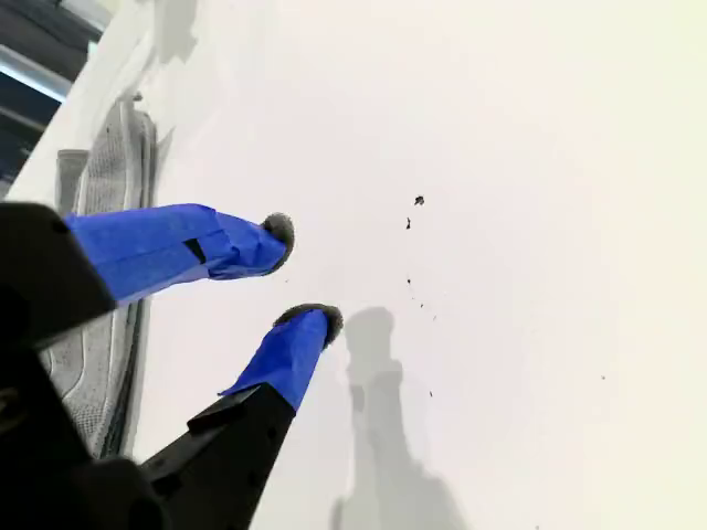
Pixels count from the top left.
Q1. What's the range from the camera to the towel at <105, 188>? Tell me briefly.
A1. Depth: 13.5 inches.

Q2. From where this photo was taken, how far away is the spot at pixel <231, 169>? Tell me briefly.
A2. That's 10.2 inches.

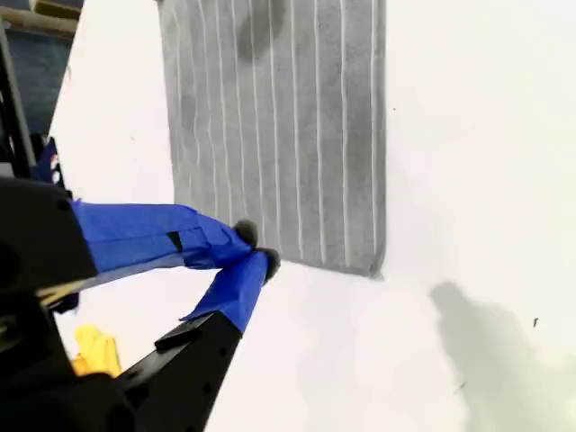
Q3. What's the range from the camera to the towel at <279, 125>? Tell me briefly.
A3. Depth: 13.3 inches.

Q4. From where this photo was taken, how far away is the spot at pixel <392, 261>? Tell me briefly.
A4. That's 10.7 inches.

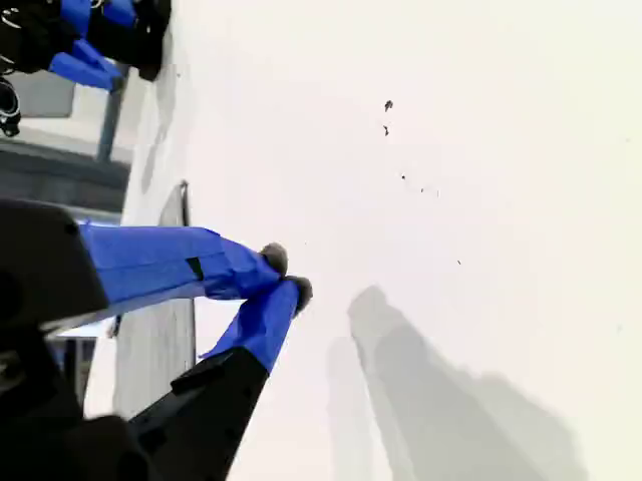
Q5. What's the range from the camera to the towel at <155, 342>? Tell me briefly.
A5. Depth: 14.0 inches.

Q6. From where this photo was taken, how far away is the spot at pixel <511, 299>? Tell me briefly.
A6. That's 4.1 inches.

